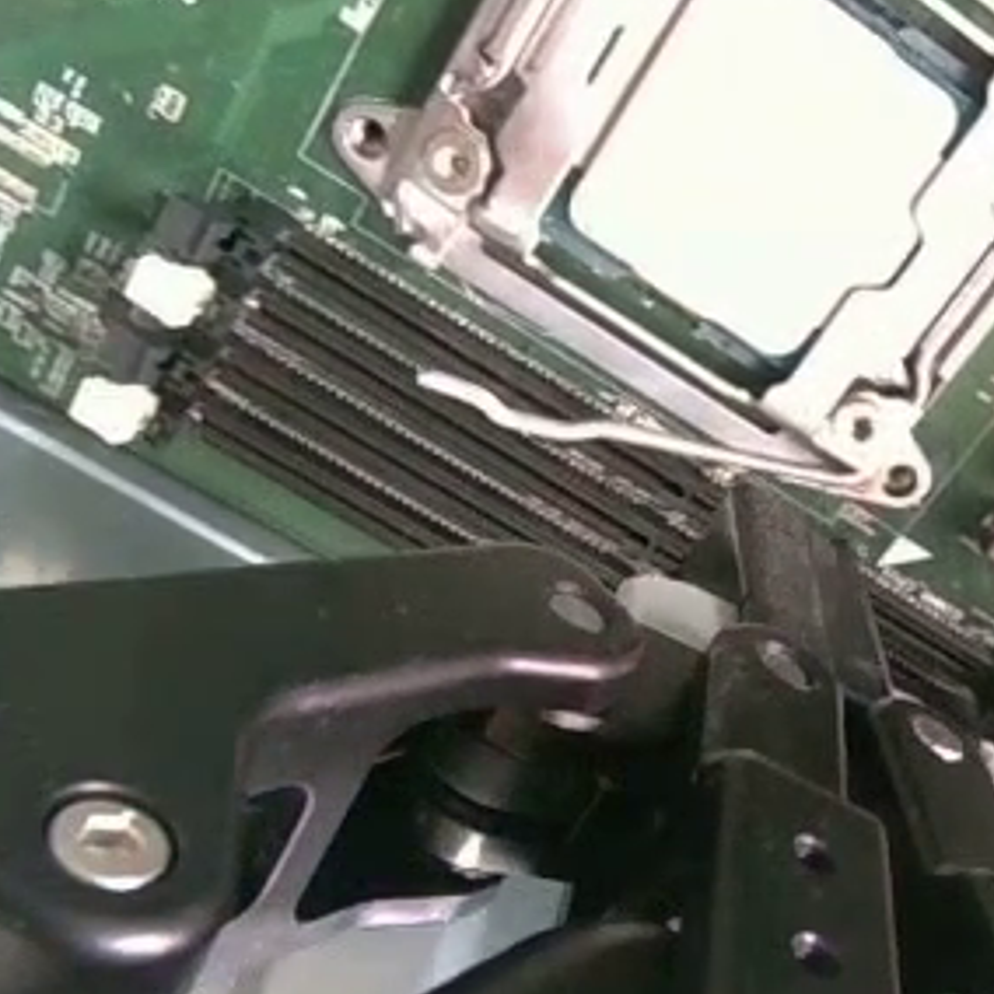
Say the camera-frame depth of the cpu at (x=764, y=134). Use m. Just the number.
0.190

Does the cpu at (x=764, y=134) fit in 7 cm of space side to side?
yes

